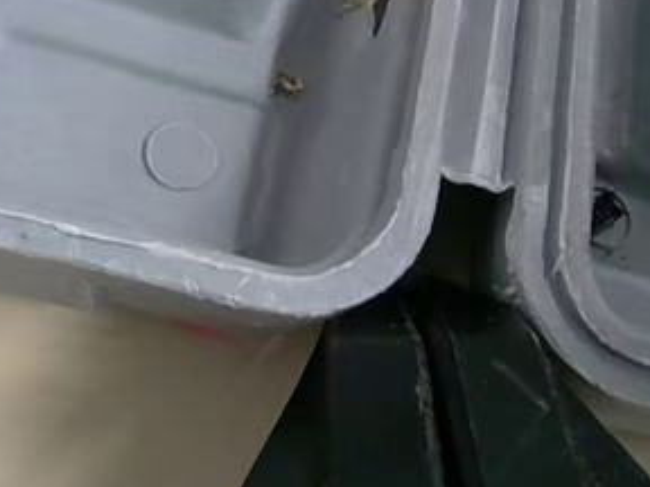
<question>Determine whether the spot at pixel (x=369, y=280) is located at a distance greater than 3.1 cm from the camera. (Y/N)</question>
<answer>Y</answer>
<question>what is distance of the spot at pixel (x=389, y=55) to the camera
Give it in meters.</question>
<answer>0.092 m</answer>
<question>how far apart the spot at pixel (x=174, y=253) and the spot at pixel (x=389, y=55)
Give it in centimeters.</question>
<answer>3.4 cm</answer>
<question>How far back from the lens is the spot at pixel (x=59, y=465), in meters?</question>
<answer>0.083 m</answer>
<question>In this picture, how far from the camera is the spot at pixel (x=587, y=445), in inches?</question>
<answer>2.7 in</answer>
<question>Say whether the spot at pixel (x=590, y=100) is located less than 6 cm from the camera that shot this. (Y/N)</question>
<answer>N</answer>
